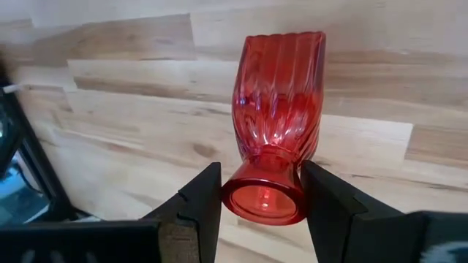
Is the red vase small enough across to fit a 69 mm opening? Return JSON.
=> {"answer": true}
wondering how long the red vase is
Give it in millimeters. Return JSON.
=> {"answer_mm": 93}
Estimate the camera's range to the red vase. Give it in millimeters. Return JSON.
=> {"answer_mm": 115}
